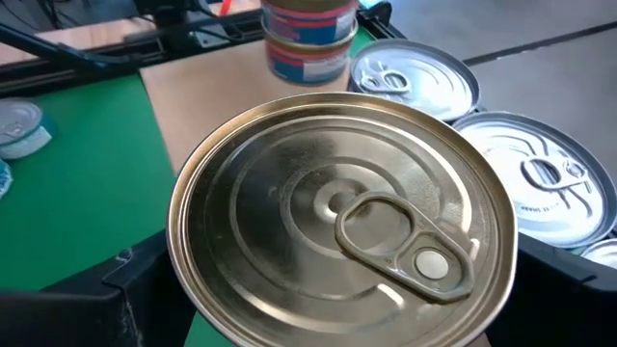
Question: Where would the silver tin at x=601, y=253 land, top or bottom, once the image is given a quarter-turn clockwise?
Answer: bottom

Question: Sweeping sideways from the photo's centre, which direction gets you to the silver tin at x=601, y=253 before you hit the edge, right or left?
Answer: right

